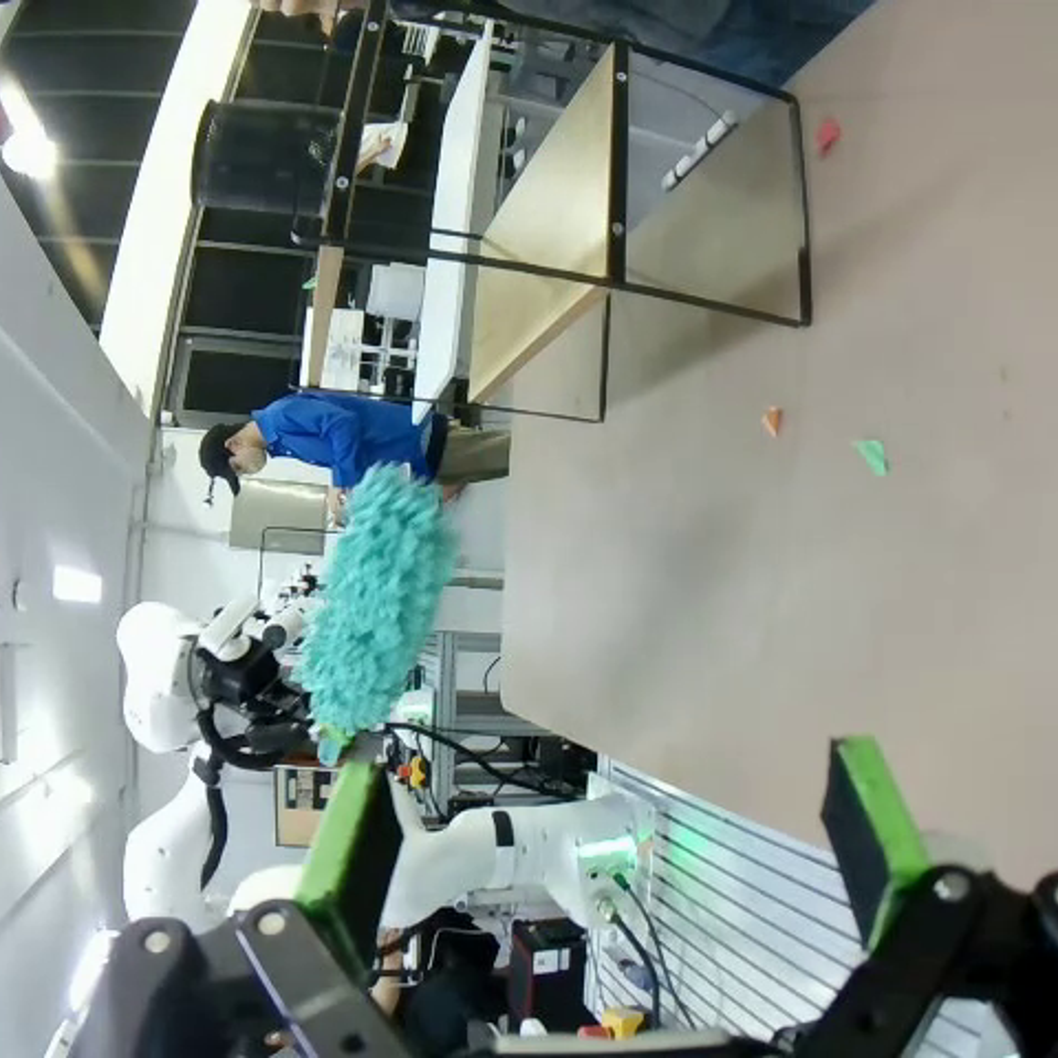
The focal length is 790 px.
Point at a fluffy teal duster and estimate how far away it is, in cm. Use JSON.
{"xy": [393, 560], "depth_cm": 58.3}
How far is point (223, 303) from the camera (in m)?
4.87
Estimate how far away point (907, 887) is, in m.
0.10
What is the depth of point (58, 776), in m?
3.51
